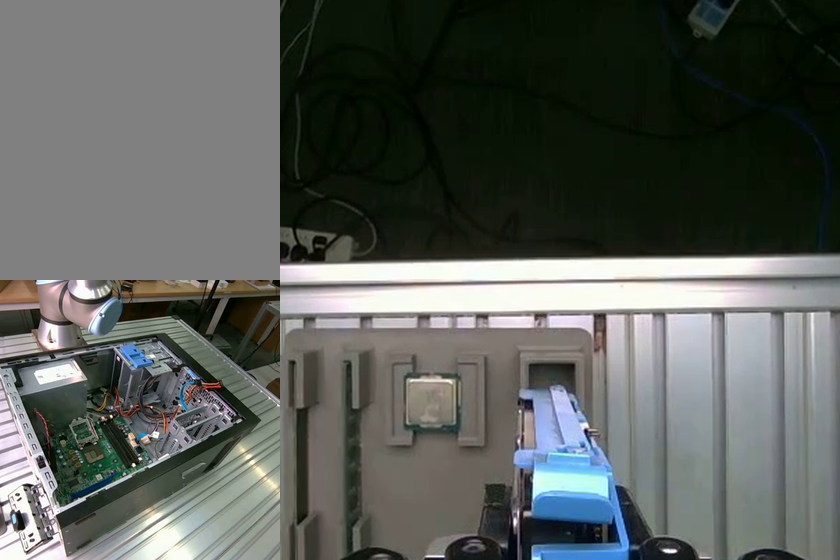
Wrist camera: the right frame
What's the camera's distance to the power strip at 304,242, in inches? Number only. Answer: 47.9
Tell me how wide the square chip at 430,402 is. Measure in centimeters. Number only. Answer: 3.6
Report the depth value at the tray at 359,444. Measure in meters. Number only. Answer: 0.364
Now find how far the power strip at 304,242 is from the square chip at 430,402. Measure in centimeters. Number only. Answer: 98.2
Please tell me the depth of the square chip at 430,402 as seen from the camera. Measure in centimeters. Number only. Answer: 35.5
